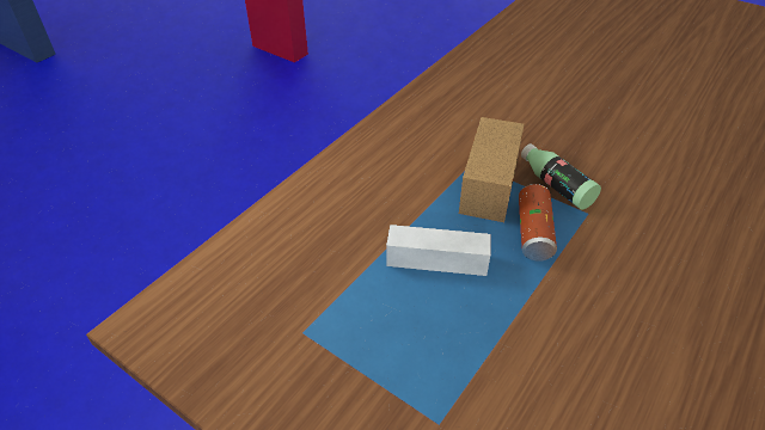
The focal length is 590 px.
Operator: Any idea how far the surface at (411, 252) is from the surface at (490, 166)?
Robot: 20.8 cm.
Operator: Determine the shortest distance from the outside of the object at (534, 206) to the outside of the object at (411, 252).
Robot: 5.2 cm.
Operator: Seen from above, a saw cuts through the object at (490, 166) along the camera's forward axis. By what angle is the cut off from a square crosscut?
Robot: 74°.
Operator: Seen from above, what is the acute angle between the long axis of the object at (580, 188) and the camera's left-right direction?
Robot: 57°.
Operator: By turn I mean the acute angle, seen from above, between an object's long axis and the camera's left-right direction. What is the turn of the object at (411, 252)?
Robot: 8°.
